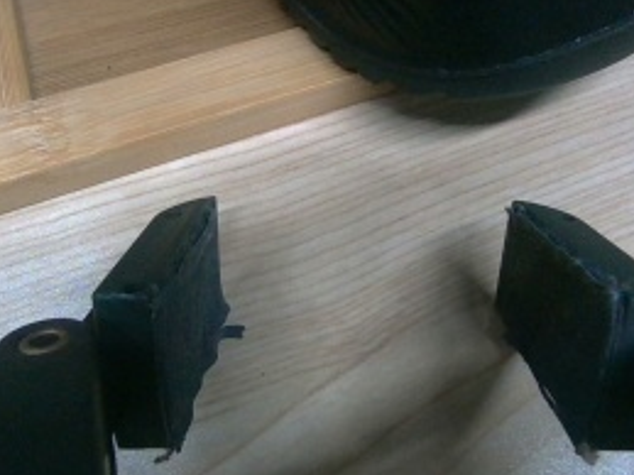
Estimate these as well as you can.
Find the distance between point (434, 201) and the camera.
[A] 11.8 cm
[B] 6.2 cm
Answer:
A
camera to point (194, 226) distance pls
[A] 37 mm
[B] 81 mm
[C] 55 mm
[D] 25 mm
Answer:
B
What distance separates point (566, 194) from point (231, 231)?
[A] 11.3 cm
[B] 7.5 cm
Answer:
B
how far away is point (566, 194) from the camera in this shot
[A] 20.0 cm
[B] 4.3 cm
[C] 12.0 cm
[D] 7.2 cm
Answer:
C
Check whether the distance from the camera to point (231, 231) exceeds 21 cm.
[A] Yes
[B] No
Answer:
B
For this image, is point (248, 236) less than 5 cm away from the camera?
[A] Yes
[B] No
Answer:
B
